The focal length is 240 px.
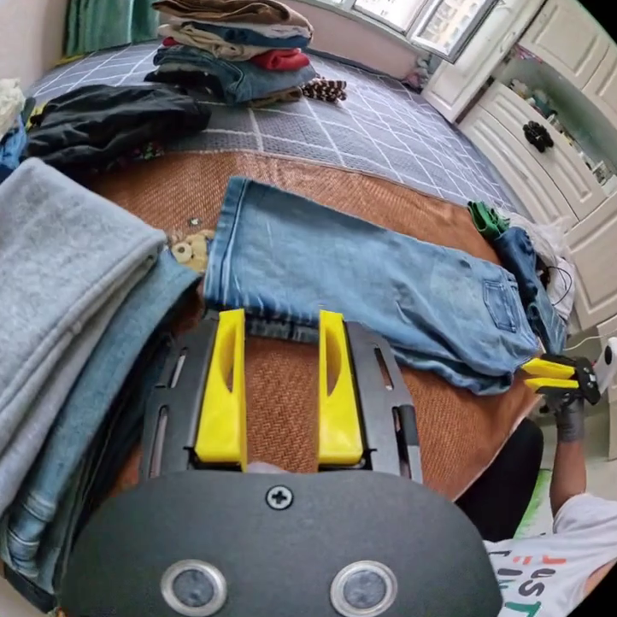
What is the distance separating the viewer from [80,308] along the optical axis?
118 millimetres

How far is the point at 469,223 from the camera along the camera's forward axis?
686mm

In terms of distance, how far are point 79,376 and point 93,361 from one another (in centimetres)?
1.6

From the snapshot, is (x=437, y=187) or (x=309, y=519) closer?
(x=309, y=519)

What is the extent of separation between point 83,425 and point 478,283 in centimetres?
74.0

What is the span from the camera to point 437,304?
416 millimetres

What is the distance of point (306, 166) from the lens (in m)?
0.436

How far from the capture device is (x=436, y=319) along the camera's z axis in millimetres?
386

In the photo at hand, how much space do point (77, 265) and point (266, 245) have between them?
224 mm

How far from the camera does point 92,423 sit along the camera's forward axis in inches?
4.54

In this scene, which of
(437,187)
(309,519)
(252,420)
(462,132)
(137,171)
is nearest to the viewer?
(309,519)

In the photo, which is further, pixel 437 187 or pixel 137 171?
pixel 437 187

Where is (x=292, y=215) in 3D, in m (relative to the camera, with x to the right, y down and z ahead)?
(-0.022, -0.142, 0.354)

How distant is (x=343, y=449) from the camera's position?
63 mm

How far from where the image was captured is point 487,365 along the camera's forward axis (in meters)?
0.374

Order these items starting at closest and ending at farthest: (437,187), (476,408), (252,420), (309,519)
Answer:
1. (309,519)
2. (252,420)
3. (476,408)
4. (437,187)

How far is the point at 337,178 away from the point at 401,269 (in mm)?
232

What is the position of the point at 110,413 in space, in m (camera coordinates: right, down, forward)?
(-0.159, 0.086, 0.141)

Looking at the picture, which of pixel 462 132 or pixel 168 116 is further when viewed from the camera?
pixel 462 132

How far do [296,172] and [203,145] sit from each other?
179mm

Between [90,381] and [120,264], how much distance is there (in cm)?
9.3

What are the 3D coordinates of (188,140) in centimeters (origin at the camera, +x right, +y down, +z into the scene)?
(-21.0, -30.9, 33.9)

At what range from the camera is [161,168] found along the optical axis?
0.298 m
